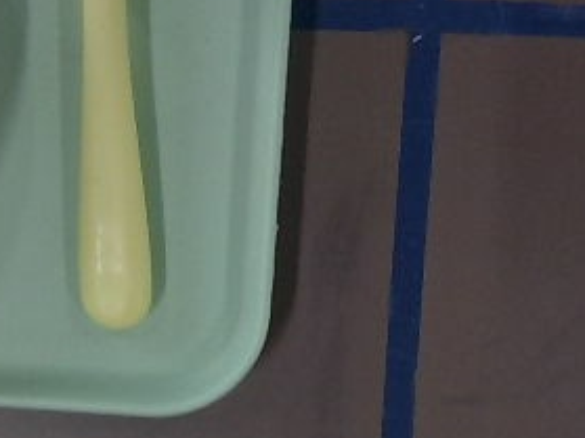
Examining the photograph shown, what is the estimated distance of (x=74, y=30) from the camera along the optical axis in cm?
29.3

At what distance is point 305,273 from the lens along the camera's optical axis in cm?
29.7

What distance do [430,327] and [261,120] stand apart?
0.267 feet

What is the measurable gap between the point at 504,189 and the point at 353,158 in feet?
0.152

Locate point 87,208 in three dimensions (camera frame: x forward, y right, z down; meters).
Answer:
(0.289, -0.060, -0.003)

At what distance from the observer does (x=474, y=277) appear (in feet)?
0.971

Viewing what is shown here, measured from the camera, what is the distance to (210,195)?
0.963 feet

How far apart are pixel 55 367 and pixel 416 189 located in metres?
0.123

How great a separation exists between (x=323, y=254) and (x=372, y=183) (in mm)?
26

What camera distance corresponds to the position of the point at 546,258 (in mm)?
295

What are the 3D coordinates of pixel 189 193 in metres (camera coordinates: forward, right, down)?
(0.294, -0.031, -0.007)

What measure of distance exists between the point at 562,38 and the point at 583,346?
9.3 cm

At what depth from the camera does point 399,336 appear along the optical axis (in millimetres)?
298

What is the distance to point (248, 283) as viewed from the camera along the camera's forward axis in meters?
0.292

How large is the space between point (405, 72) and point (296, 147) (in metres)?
0.039

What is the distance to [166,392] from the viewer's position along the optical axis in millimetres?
293

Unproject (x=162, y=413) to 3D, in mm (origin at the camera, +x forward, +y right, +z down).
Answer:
(288, -39, 58)

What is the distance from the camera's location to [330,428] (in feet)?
0.991
